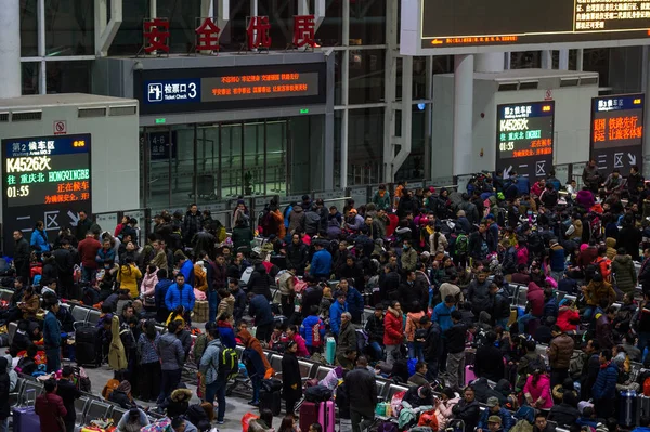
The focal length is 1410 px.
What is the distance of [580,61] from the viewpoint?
157ft

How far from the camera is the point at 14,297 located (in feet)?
80.9

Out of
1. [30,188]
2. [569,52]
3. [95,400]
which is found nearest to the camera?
[95,400]

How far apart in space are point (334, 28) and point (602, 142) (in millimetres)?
8975

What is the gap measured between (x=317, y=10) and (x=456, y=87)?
4400mm

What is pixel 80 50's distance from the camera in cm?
3625

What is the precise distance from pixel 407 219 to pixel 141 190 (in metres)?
9.10

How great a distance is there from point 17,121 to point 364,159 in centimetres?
1397

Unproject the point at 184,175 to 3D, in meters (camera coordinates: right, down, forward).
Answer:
(-3.78, -1.08, 38.00)

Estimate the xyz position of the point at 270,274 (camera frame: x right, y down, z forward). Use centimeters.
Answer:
(-106, 114, 2742)

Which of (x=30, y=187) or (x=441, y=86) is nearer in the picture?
(x=30, y=187)

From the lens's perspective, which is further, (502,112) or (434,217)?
(502,112)

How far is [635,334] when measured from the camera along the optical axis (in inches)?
922

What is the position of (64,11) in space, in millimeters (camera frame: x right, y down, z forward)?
(-6655, -5230, 36031)

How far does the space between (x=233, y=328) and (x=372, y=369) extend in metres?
2.93

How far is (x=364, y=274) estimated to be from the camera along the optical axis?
88.8 ft

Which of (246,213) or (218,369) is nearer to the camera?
(218,369)

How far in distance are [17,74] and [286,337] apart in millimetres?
15197

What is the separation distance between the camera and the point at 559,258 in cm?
2797

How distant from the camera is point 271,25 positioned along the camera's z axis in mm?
39469

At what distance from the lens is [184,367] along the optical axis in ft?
75.8

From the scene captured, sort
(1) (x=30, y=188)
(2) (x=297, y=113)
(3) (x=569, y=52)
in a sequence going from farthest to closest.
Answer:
(3) (x=569, y=52) → (2) (x=297, y=113) → (1) (x=30, y=188)

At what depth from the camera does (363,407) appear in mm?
19922
